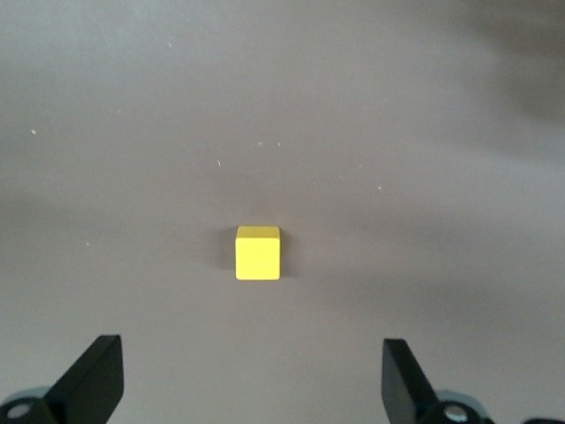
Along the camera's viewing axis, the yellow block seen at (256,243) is 0.498 metres out.
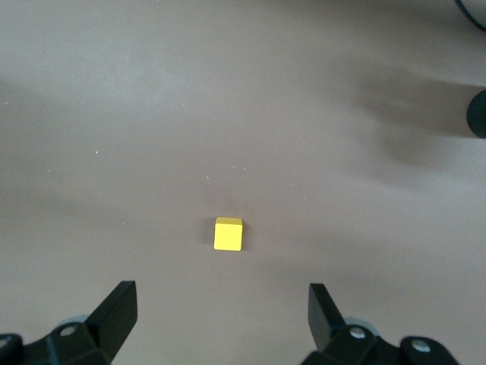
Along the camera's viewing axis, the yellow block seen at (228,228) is 0.537 metres out.
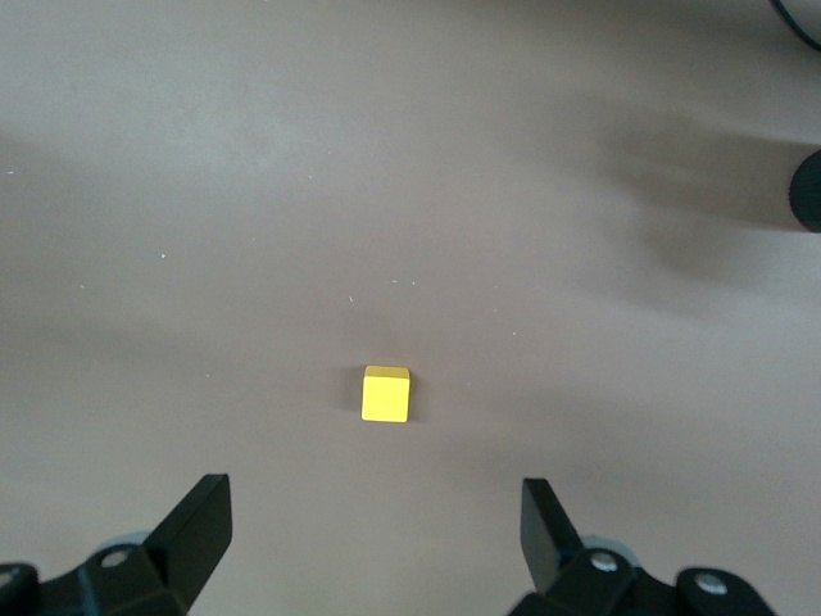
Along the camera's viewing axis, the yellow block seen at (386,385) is 0.537 metres out.
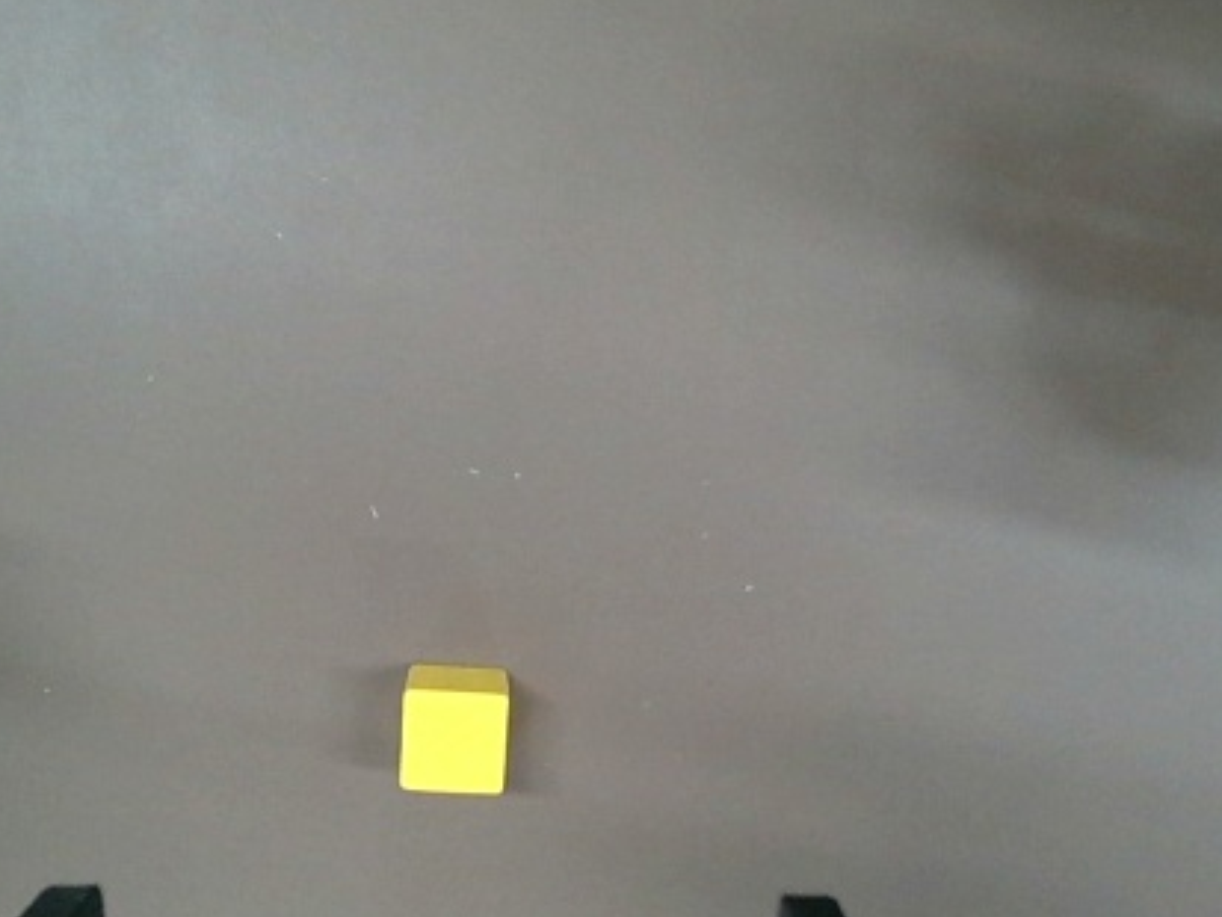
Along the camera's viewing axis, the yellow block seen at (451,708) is 0.540 metres out.
